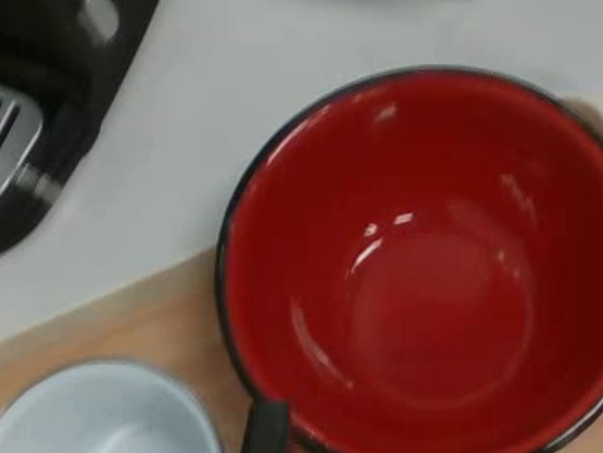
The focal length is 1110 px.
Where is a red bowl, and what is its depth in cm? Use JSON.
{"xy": [438, 259], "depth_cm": 44.3}
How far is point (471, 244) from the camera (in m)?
0.441
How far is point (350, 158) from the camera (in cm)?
42.6
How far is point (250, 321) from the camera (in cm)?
40.2
